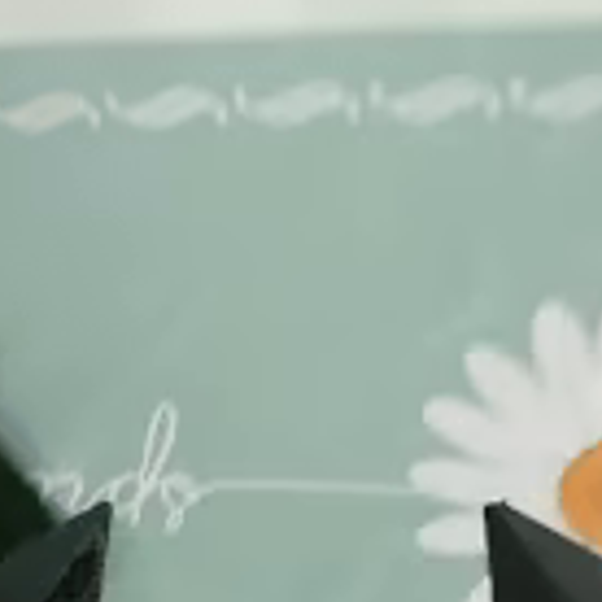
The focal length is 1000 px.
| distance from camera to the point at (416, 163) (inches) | 11.1 |
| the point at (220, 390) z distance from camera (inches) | 12.3 |
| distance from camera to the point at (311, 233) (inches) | 11.5 |
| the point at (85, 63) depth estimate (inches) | 11.4 |
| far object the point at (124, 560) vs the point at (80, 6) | point at (124, 560) |
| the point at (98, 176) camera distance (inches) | 11.8 |
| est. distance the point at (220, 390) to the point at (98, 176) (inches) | 3.0 |
